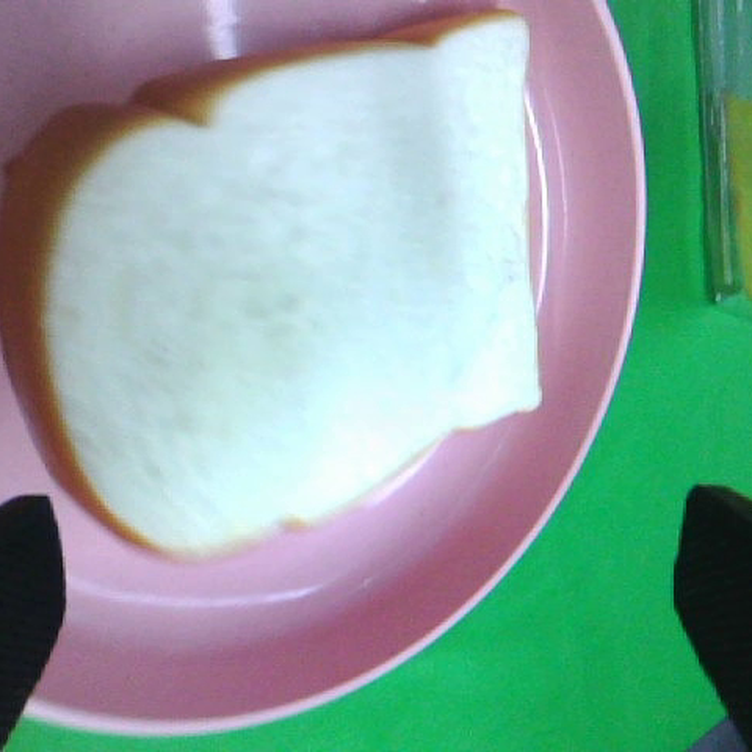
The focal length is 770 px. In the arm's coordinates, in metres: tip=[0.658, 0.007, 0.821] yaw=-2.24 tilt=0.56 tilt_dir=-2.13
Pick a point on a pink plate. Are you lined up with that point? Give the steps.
Pink plate: at (256, 635)
Where the gripper would land: (246, 438)
Offset right in the picture ≈ 0.011 m
Offset up in the picture ≈ -0.067 m
Picture right, in the arm's axes = (cos(yaw), sin(yaw)) = (cos(-2.24), sin(-2.24)) = (-0.620, -0.784)
Picture up, in the arm's axes = (-sin(yaw), cos(yaw)) = (0.784, -0.620)
Move = offset right × picture right + offset up × picture up = 0.011 × (-0.620, -0.784) + (-0.067) × (0.784, -0.620) = (-0.059, 0.033) m
Goal = tip + move = (0.658, 0.007) + (-0.059, 0.033) = (0.599, 0.040) m
Length of the move = √((-0.059)² + 0.033²) = 0.068 m
Lined up (within 0.02 m)? 0.068 ≥ 0.02, so no
